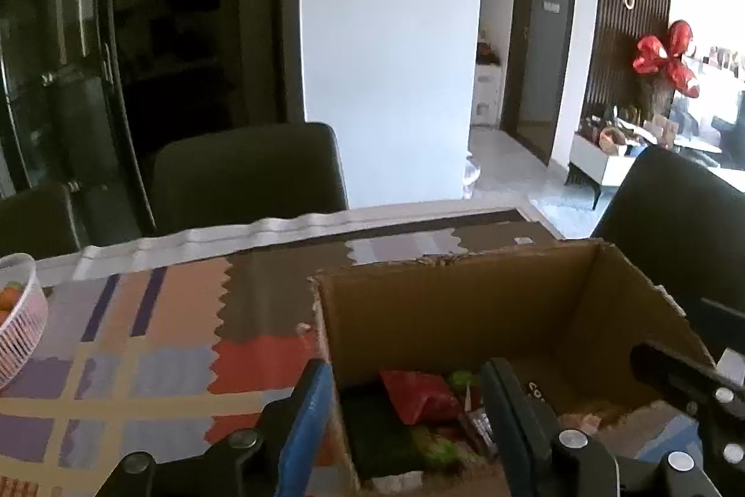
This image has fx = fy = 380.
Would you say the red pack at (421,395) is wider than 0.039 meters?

yes

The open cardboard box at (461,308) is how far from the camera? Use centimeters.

28.4 centimeters

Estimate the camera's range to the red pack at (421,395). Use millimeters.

283 millimeters

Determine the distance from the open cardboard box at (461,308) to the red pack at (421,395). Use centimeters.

7.4 centimeters

